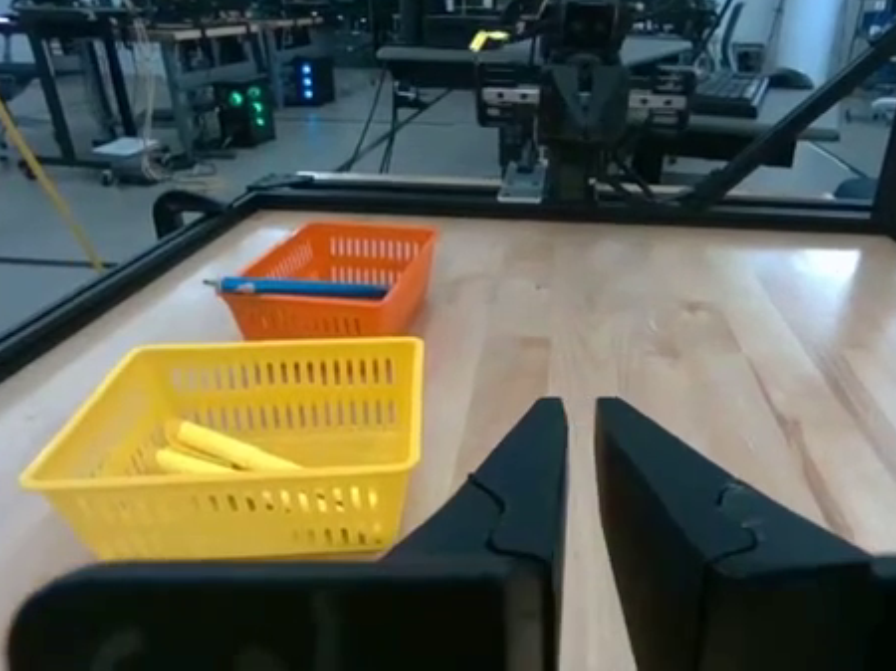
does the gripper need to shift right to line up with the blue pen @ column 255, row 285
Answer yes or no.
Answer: No
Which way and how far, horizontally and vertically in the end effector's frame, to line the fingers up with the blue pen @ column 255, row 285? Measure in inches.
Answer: 7.2 in left; 2.6 in down
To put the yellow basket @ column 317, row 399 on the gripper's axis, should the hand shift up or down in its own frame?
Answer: Down
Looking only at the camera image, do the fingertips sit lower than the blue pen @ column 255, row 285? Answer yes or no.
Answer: Yes
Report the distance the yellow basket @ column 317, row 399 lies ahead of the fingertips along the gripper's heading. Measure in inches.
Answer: 8.8 in
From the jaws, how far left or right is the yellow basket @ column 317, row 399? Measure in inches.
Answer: 5.0 in left
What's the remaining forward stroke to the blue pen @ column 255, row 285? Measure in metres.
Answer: 0.294 m
